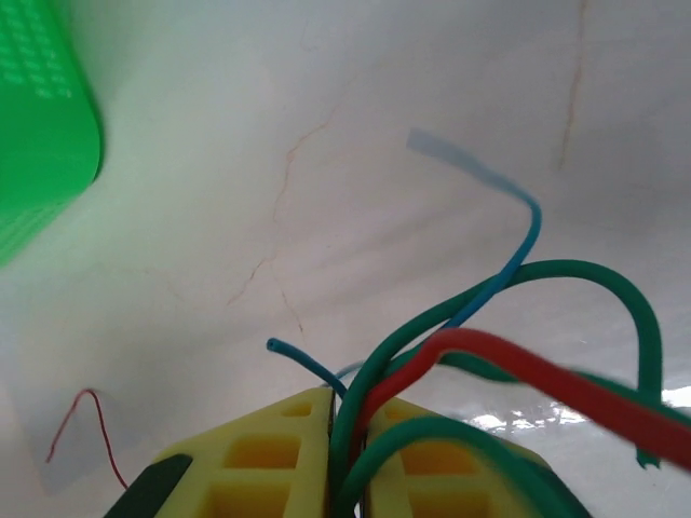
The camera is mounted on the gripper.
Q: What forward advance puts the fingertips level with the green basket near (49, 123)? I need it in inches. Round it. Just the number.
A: 6
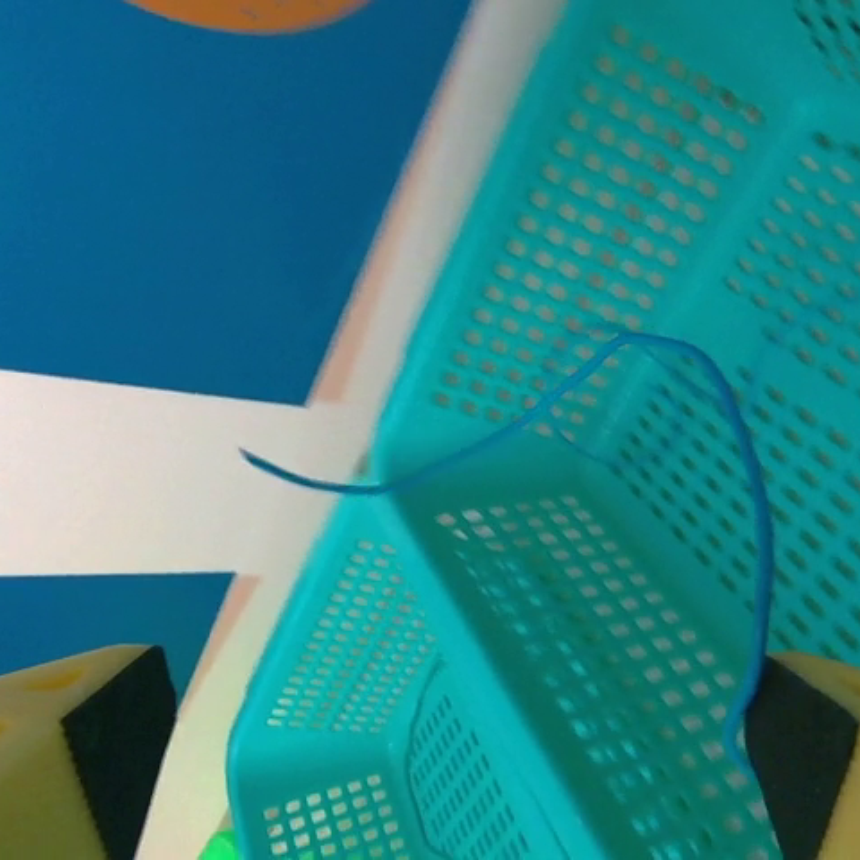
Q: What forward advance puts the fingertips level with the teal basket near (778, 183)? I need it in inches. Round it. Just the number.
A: 9
